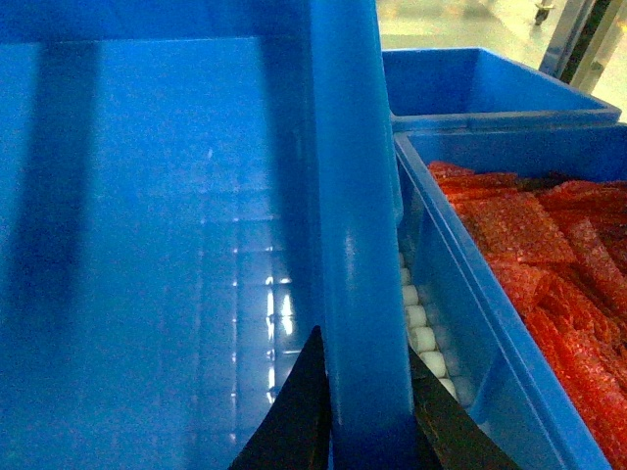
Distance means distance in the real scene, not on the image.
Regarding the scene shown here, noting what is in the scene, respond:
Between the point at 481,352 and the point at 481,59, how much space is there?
2.751 ft

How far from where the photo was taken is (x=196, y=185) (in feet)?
0.829

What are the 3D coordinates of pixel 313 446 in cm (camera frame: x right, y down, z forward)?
(-0.1, 3.3, 6.3)

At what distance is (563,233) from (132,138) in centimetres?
48.7

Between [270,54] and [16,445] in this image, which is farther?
[270,54]

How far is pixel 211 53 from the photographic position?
277 millimetres

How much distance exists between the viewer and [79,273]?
233 mm

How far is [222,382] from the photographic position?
0.712 ft

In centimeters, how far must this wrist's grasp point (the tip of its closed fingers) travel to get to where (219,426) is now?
14.7

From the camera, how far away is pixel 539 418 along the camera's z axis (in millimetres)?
223

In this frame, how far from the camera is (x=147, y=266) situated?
235 mm

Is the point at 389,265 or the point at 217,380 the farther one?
the point at 217,380

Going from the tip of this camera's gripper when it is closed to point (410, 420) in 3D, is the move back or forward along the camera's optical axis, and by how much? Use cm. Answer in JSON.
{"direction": "back", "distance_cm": 2.9}

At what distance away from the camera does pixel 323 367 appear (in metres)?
0.079

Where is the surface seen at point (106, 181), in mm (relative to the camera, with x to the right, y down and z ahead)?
(-137, -40, 250)

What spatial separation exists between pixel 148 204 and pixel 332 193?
201 millimetres

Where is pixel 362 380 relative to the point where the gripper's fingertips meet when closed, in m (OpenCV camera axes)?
(-0.001, 0.002, -0.030)

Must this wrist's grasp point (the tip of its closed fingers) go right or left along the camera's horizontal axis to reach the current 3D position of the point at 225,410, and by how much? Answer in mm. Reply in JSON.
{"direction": "left", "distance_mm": 60}

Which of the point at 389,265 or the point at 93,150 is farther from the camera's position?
the point at 93,150

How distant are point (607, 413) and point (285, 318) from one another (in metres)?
0.257

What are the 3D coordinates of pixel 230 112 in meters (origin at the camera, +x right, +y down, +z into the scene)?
(-0.061, -0.089, 0.266)

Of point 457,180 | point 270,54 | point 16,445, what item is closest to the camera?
point 16,445

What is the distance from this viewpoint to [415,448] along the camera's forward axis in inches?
2.93

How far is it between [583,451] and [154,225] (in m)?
0.270

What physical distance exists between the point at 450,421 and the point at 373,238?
1.40 inches

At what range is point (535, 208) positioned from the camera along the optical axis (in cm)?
51.2

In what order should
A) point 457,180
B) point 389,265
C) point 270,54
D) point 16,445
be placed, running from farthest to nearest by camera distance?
point 457,180, point 270,54, point 16,445, point 389,265
